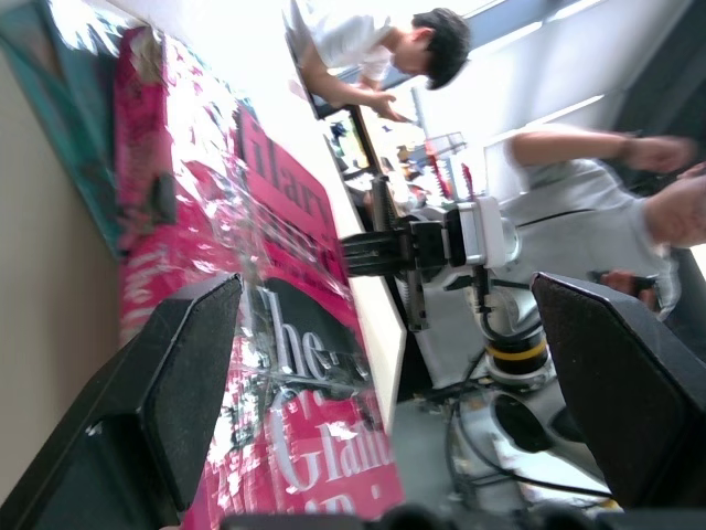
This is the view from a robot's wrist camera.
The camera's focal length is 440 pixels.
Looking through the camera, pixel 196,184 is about 18.6 cm away.
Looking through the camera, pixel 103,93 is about 20.0 cm away.
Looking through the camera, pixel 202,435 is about 7.9 cm away.
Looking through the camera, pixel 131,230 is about 17.2 cm away.
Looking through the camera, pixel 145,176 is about 17.7 cm away.
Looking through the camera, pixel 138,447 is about 6.0 cm away.
